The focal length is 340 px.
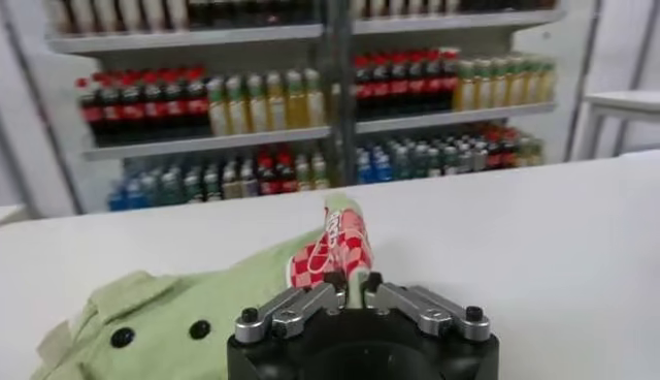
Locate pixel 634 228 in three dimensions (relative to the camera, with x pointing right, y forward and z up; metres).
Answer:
(0.348, 0.384, -0.038)

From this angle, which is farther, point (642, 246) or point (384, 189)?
point (384, 189)

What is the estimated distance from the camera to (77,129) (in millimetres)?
1199

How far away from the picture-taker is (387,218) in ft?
1.45

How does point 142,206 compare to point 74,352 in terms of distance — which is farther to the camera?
point 142,206

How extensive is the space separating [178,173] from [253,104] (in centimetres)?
41.9

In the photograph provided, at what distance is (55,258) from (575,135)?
170.2cm

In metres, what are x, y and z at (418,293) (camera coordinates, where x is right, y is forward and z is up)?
(0.051, 0.196, -0.057)

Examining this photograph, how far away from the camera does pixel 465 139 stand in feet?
5.06

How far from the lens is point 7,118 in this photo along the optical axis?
169.4 cm

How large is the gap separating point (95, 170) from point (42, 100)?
31.3cm

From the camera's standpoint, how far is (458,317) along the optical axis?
16.3 cm

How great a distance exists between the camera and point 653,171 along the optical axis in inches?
20.71

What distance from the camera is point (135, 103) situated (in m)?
1.19

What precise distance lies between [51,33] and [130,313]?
1.26 metres

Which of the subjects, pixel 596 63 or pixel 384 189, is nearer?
pixel 384 189

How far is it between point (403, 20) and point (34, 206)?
211.0 cm

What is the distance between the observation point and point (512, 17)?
1.29m

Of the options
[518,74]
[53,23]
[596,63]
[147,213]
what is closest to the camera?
[147,213]

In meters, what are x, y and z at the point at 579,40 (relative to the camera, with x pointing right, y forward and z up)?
(0.998, 1.349, 0.618)

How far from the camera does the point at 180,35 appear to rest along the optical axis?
1129 millimetres

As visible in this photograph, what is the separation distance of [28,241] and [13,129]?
70.82 inches

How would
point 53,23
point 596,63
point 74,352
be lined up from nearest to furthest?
1. point 74,352
2. point 53,23
3. point 596,63
